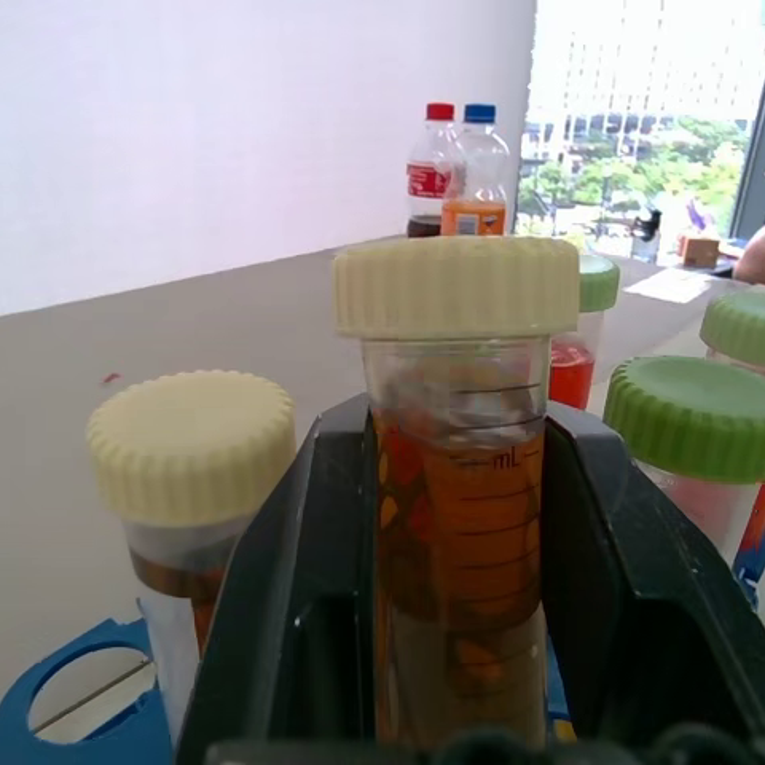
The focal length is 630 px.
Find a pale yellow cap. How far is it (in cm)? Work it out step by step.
Position in the image: (192, 450)
Endpoints: (92, 460), (294, 438)
Span in the image = sqrt((294 - 92)^2 + (460 - 438)^2) = 203 px
Physical span: about 3.4 cm
Depth = focal length * physical span / span in the image = 630 * 3.4 / 203 = 10.6 cm
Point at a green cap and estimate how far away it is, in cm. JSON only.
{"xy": [697, 418], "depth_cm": 10.8}
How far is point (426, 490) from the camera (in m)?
0.083
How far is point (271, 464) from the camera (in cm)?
10.4
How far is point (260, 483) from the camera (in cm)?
10.4
